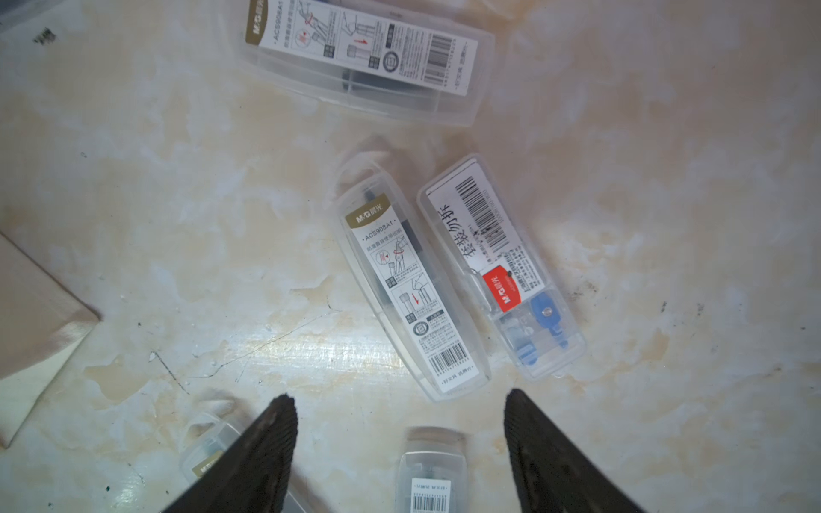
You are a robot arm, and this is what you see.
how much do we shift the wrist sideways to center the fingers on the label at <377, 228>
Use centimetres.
1.4 centimeters left
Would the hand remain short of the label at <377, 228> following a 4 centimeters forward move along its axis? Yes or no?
yes
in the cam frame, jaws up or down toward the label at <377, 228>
up
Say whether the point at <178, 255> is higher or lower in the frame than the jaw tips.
higher
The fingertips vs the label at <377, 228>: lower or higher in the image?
lower
